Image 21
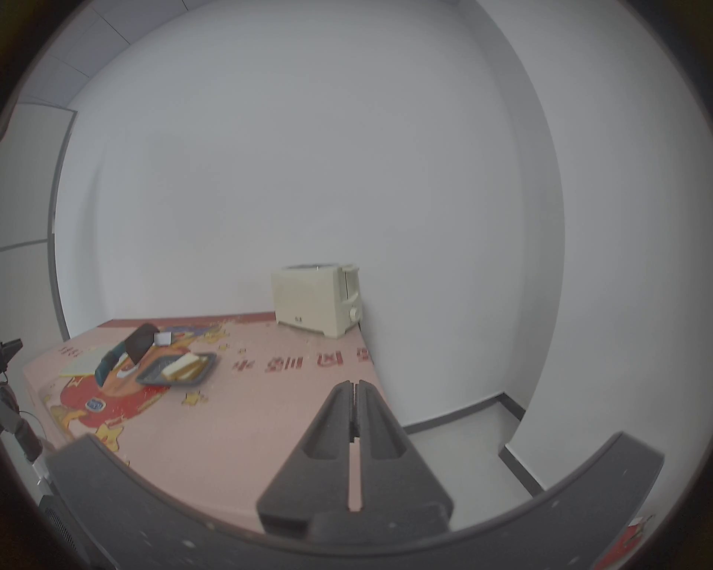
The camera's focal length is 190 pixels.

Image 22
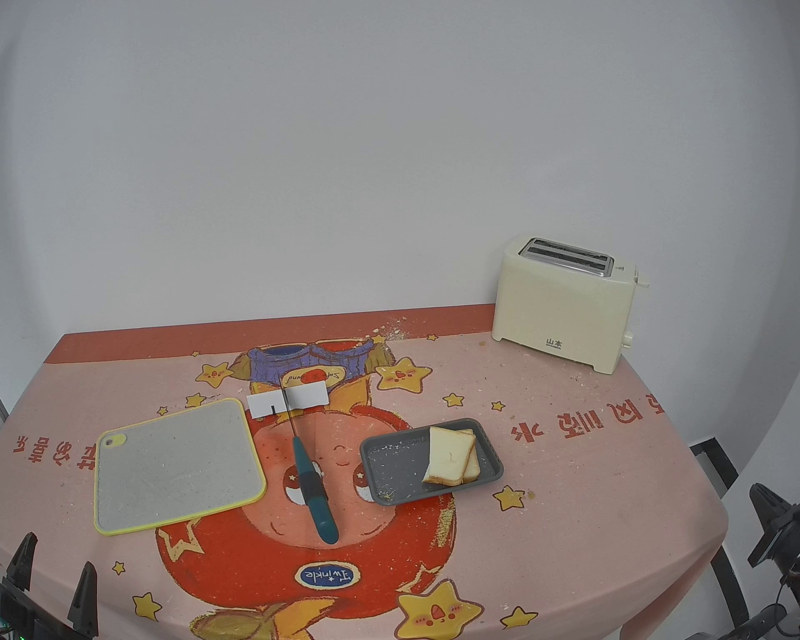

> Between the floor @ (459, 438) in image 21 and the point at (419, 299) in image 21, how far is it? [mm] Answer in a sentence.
The direct distance between the point at (419, 299) in image 21 and the floor @ (459, 438) in image 21 works out to 849 millimetres.
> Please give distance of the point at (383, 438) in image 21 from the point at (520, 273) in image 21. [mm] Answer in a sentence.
The direct distance between the point at (383, 438) in image 21 and the point at (520, 273) in image 21 works out to 1084 millimetres.
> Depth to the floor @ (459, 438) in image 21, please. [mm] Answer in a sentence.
The image puts the floor @ (459, 438) in image 21 at a depth of 793 millimetres.
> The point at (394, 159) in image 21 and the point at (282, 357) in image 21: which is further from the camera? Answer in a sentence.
When the point at (394, 159) in image 21 and the point at (282, 357) in image 21 are compared by camera distance, the farther is the point at (394, 159) in image 21.
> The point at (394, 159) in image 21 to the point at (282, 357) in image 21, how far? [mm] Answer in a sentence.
The point at (394, 159) in image 21 and the point at (282, 357) in image 21 are 717 millimetres apart.
